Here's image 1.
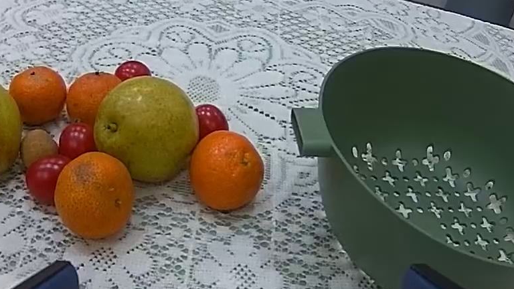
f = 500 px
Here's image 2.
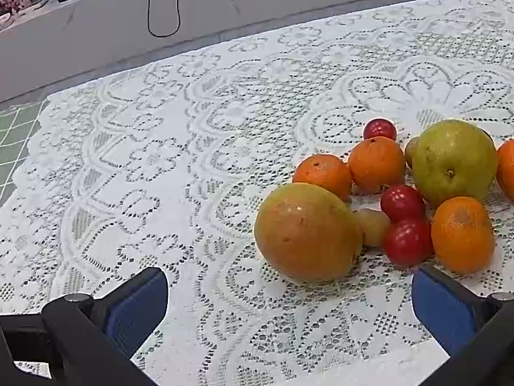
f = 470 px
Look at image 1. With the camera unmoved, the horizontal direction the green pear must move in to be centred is right.
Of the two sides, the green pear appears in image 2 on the right.
